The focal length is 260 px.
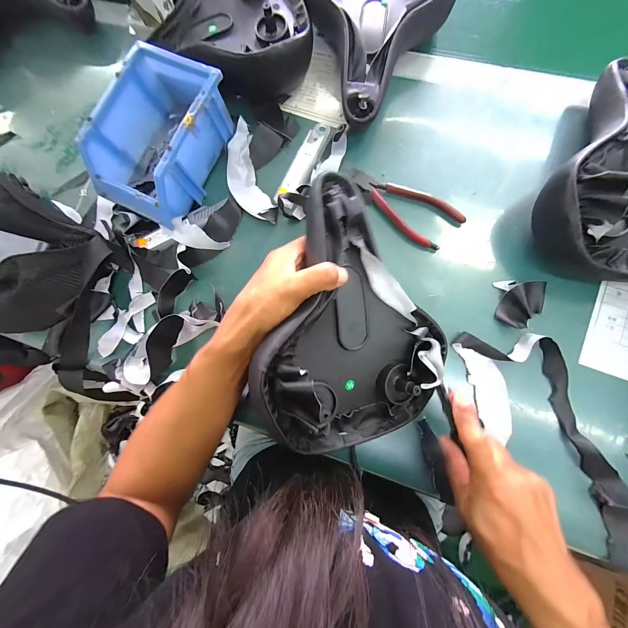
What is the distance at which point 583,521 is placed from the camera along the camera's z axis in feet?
0.908

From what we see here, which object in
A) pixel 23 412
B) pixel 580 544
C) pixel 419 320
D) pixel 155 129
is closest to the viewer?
pixel 419 320

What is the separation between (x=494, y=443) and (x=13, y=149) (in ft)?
2.484

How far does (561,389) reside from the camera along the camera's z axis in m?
0.288

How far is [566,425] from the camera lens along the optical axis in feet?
0.930

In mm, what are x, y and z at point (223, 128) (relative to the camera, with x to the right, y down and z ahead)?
(-116, -237, 338)

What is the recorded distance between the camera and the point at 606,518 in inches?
10.58

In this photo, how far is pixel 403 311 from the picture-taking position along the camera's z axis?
24.2cm

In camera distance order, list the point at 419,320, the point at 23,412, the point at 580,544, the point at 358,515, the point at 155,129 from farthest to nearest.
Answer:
the point at 23,412
the point at 155,129
the point at 580,544
the point at 419,320
the point at 358,515

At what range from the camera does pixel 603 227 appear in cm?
24.8

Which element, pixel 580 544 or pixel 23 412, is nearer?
pixel 580 544

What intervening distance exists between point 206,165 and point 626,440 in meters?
0.583

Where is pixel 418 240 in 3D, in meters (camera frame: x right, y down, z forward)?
(0.126, -0.089, 0.319)

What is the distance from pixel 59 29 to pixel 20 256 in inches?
16.34

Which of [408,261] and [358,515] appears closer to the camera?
[358,515]

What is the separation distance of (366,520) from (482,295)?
0.264 meters

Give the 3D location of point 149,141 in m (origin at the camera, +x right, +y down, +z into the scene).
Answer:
(-0.236, -0.248, 0.380)

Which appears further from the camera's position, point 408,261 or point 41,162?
point 41,162

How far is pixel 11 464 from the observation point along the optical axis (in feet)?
2.044

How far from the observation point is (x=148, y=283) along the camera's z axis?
1.166 feet

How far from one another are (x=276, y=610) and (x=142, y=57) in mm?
527

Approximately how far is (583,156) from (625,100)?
9.7 cm

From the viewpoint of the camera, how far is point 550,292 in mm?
297
